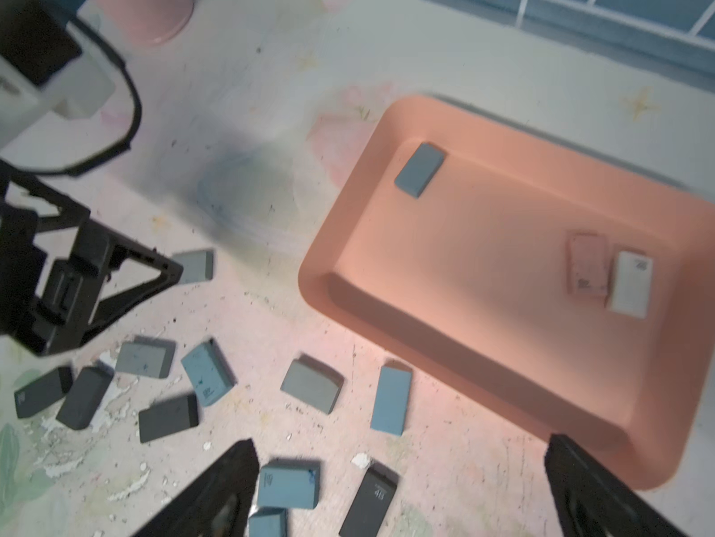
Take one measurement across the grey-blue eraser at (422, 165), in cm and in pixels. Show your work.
True size ≈ 4.8 cm
Opposite edges: (405, 191), (435, 147)
Size in pixels = sqrt((435 - 405)^2 + (191 - 147)^2) = 53 px
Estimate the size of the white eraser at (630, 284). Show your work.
True size ≈ 4.6 cm
Opposite edges: (626, 314), (636, 253)
Size in pixels = sqrt((636 - 626)^2 + (314 - 253)^2) = 62 px
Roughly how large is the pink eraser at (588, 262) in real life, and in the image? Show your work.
True size ≈ 4.8 cm
Opposite edges: (588, 233), (588, 295)
Size in pixels = 295 - 233 = 62 px
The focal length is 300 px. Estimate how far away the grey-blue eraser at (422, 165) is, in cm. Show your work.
Distance = focal length * true size / size in pixels = 300 * 4.8 / 53 = 27.2 cm
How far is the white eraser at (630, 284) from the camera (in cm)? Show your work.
Distance = focal length * true size / size in pixels = 300 * 4.6 / 62 = 22.3 cm
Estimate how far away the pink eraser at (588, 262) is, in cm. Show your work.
Distance = focal length * true size / size in pixels = 300 * 4.8 / 62 = 23.2 cm
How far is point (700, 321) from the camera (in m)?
0.21
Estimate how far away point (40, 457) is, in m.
0.26
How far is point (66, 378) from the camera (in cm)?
27.3
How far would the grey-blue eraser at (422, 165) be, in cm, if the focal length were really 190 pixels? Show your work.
Distance = focal length * true size / size in pixels = 190 * 4.8 / 53 = 17.2 cm
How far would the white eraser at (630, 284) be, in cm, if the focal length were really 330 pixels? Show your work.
Distance = focal length * true size / size in pixels = 330 * 4.6 / 62 = 24.5 cm
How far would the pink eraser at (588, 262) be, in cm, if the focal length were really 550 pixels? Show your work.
Distance = focal length * true size / size in pixels = 550 * 4.8 / 62 = 42.6 cm
